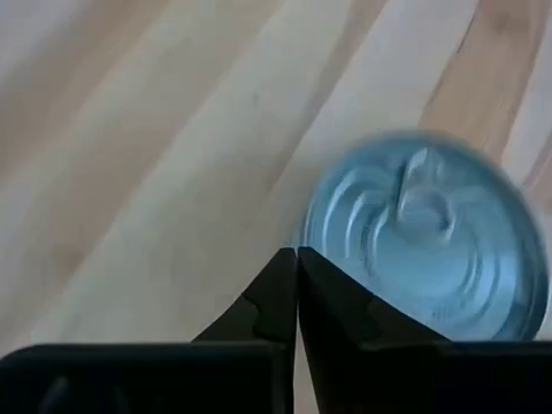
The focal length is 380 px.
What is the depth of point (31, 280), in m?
0.14
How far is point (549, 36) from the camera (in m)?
0.21
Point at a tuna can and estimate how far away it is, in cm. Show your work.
Location: (420, 223)
Opposite edges: (334, 164), (547, 302)
Span in pixels = √((547 − 334)² + (302 − 164)²) = 254 px
Physical span ≈ 8.7 cm
Depth = focal length × physical span ÷ span in pixels = 380 × 8.7 ÷ 254 = 13.0 cm
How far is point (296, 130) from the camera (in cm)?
17.0
